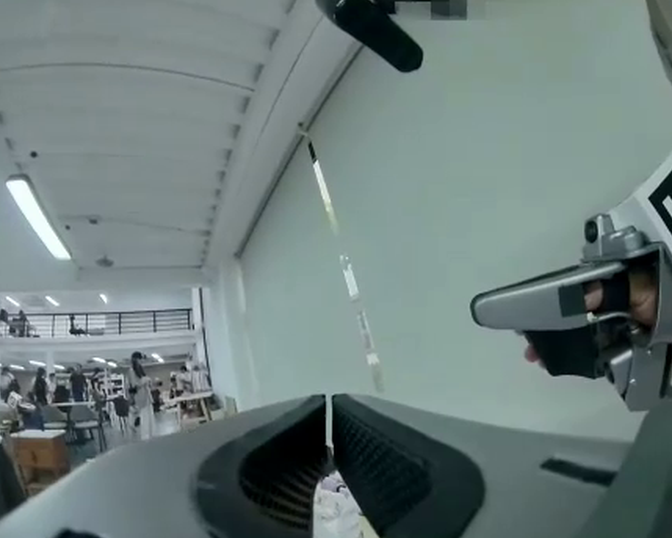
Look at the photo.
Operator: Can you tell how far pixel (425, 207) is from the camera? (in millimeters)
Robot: 809 mm
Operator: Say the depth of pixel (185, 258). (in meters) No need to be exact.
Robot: 3.13 m
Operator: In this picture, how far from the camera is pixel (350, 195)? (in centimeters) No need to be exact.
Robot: 114 cm
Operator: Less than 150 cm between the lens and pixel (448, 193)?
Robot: yes
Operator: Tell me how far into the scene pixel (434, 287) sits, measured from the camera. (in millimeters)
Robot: 780 mm
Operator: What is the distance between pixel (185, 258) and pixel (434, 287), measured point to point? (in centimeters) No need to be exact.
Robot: 349 cm
